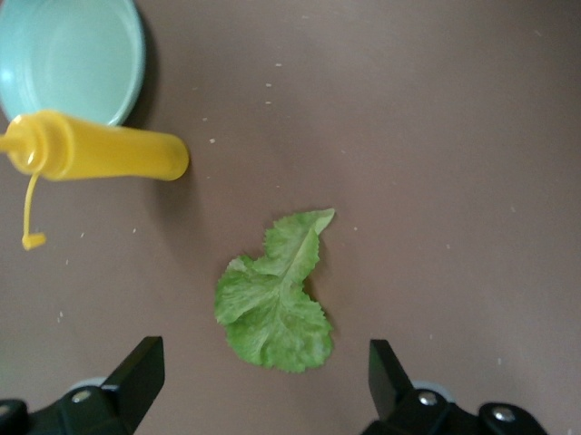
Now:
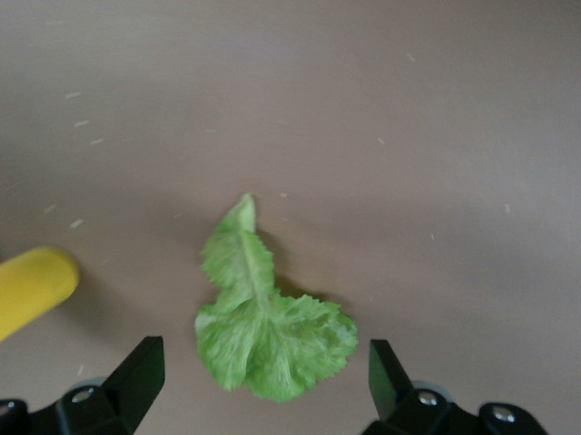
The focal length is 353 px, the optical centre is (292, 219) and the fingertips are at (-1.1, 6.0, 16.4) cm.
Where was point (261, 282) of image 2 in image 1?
[296, 271]
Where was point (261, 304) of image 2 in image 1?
[283, 285]
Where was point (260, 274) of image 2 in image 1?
[299, 265]
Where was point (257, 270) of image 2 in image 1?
[299, 262]
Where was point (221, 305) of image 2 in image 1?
[257, 265]
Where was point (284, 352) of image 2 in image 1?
[270, 328]
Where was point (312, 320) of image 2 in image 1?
[307, 323]
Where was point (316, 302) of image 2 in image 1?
[321, 313]
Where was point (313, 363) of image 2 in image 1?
[282, 352]
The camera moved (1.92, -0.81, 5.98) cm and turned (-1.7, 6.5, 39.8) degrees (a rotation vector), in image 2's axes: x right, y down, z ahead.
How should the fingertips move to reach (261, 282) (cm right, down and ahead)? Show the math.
Match in image 1: (296, 271)
Lens distortion: small
Without the rotation = (296, 271) rotated by (1.7, -6.5, -39.8) degrees = (288, 260)
Parallax in x = 288 - 261 = 27 px
Pixels from centre = 288 - 292 = -4 px
Depth = (focal length × move right - pixels from centre × move ahead) / parallax = (353 × 1.92 - (-4) × 5.98) / 27 = (677.76 - (-23.92)) / 27 = 701.68 / 27 = 26.0 cm
Right of the camera = (x - centre x) × depth / focal length = (261 - 292) × 26.0 / 353 = -2.3 cm
Down from the camera = (y - centre y) × depth / focal length = (282 - 219) × 26.0 / 353 = 4.6 cm
From the fingertips = (right, down, depth) - fingertips = (-2.3, 4.6, 26.0) - (-1.1, 6.0, 16.4) = (-1.2, -1.4, 9.6) cm
Between the fingers? no
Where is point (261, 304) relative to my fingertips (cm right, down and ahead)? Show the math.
Match in image 1: (283, 285)
Lens distortion: small
Without the rotation = (283, 285) rotated by (1.7, -6.5, -39.8) degrees = (287, 279)
Parallax in x = 287 - 261 = 26 px
Pixels from centre = 287 - 292 = -5 px
Depth = (focal length × move right - pixels from centre × move ahead) / parallax = (353 × 1.92 - (-5) × 5.98) / 26 = (677.76 - (-29.9)) / 26 = 707.66 / 26 = 27.2 cm
Right of the camera = (x - centre x) × depth / focal length = (261 - 292) × 27.2 / 353 = -2.4 cm
Down from the camera = (y - centre y) × depth / focal length = (304 - 219) × 27.2 / 353 = 6.5 cm
From the fingertips = (right, down, depth) - fingertips = (-2.4, 6.5, 27.2) - (-1.1, 6.0, 16.4) = (-1.3, 0.5, 10.8) cm
Between the fingers? no
